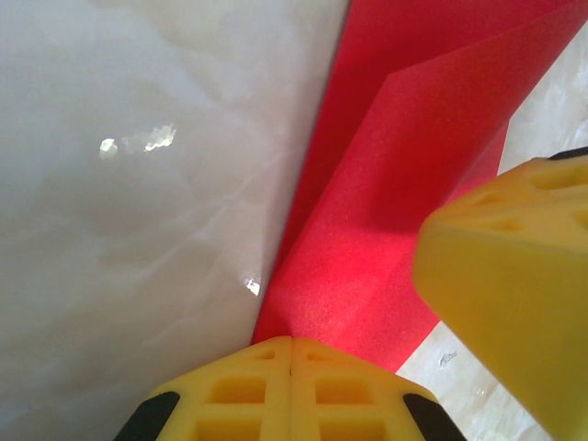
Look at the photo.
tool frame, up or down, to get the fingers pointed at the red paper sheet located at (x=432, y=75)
To aim directly at the red paper sheet located at (x=432, y=75), the end effector must shift, in its own frame, up.
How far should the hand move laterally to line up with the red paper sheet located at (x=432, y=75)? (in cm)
For the red paper sheet located at (x=432, y=75): 3.9 cm right.
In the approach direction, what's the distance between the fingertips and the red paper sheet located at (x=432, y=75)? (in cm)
3.8 cm ahead.
